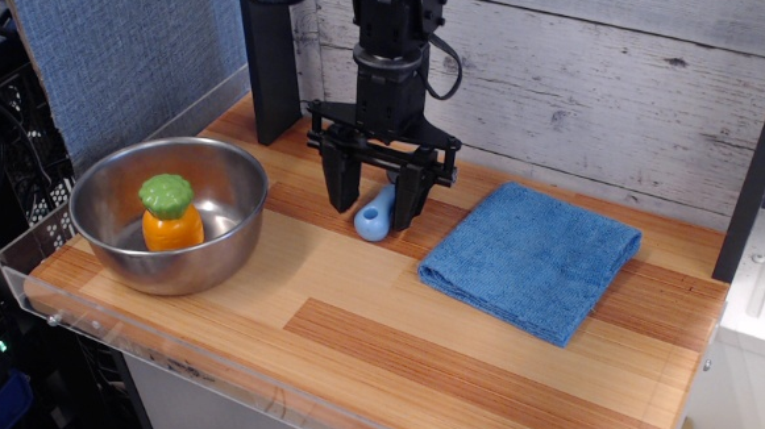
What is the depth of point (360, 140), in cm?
51.3
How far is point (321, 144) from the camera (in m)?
0.517
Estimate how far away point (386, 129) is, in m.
0.484
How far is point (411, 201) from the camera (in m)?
0.505
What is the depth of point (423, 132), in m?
0.490
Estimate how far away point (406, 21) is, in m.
0.440
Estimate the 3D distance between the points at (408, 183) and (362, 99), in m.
0.058
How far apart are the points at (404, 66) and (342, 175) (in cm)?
9.1
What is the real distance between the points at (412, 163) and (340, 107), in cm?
6.2
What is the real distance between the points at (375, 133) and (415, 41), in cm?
5.9
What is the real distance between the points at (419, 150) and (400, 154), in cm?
1.4
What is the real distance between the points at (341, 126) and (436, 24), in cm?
8.8
